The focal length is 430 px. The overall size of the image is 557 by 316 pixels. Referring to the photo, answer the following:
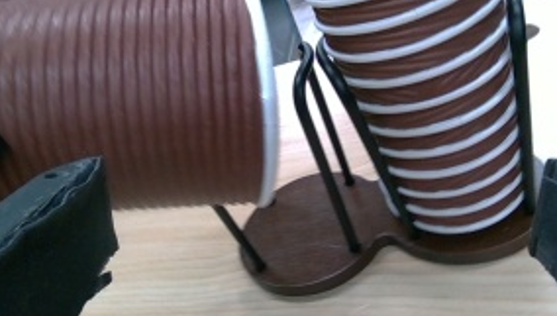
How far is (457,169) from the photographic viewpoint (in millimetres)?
212

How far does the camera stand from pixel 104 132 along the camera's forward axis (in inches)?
4.63

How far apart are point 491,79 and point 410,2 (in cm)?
5.7

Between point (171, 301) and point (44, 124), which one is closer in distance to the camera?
point (44, 124)

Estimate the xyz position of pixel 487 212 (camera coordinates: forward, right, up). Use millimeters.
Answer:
(229, 113, -30)

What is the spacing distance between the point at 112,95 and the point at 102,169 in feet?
0.123

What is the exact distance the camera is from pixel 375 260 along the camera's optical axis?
10.60 inches

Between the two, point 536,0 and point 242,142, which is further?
point 536,0

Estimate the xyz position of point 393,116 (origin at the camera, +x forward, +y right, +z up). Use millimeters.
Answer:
(205, 56, 20)

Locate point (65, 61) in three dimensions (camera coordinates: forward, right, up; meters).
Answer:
(0.115, -0.057, 0.026)

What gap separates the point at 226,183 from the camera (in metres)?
0.132

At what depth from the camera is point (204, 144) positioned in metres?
0.122

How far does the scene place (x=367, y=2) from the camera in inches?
6.80

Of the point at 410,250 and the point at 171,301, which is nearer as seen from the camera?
the point at 410,250

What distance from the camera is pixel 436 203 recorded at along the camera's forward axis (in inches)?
9.08

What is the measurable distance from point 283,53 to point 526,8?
1.662 metres

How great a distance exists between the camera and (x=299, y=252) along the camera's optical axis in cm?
28.5

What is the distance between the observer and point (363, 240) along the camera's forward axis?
0.271 m

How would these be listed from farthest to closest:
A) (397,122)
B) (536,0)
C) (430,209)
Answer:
(536,0)
(430,209)
(397,122)

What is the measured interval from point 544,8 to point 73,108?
0.490 meters

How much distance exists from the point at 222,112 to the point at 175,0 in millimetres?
35

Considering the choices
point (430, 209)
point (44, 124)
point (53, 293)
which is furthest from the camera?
point (430, 209)

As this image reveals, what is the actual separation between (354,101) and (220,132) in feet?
0.326
